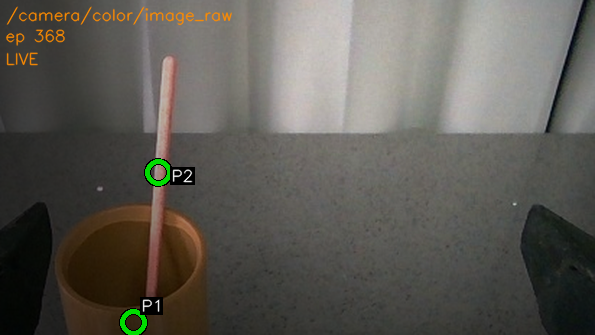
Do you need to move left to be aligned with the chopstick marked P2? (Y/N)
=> Y.
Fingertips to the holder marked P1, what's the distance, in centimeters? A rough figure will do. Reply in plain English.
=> The gap is 21 centimetres.
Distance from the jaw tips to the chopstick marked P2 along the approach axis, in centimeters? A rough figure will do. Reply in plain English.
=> Looks like 18 centimetres.
